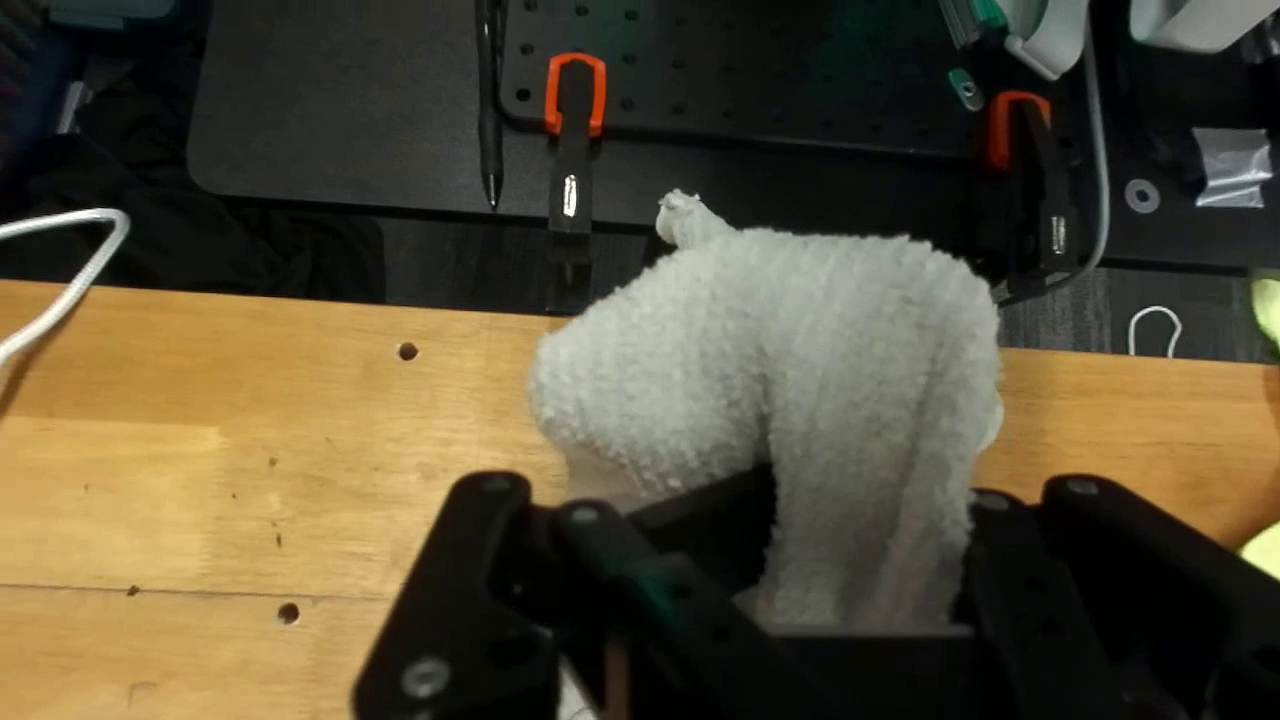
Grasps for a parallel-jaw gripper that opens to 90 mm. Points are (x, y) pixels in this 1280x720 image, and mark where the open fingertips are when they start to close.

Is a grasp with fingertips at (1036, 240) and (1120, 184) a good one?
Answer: No

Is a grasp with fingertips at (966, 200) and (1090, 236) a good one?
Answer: Yes

